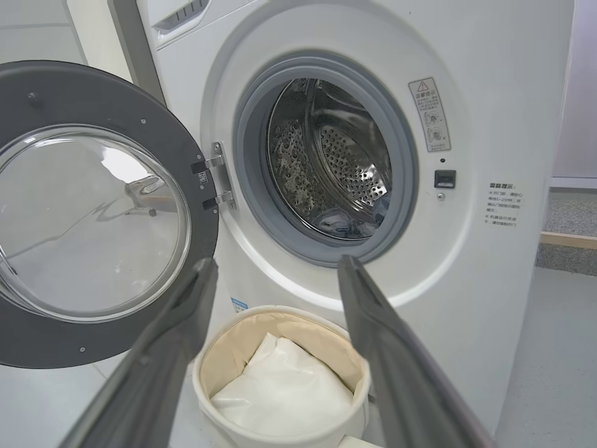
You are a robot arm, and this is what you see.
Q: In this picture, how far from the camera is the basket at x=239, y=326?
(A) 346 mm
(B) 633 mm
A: (B) 633 mm
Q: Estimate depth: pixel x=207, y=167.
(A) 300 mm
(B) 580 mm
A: (B) 580 mm
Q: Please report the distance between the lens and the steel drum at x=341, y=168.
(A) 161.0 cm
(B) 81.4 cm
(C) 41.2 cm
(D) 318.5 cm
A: (B) 81.4 cm
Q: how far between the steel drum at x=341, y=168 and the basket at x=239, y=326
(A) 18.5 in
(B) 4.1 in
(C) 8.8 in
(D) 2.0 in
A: (A) 18.5 in
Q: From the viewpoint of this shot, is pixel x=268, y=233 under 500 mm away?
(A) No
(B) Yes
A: (A) No
